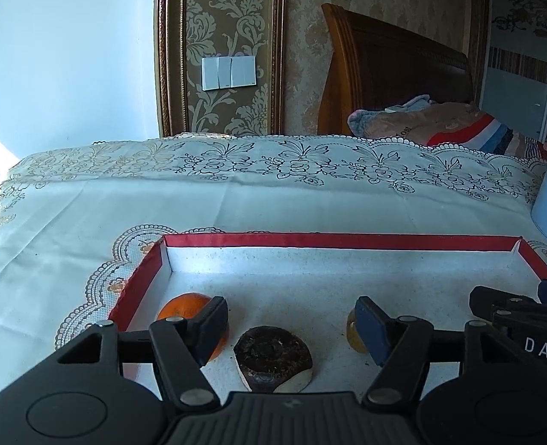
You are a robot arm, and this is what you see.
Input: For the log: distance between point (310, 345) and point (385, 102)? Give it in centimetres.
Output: 125.1 centimetres
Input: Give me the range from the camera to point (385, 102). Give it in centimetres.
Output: 120.6 centimetres
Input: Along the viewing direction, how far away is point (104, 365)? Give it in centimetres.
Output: 6.9 centimetres
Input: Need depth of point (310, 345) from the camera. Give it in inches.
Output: 7.4 inches
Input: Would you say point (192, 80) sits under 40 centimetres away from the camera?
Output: No
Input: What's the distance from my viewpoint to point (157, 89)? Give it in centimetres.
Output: 70.1 centimetres
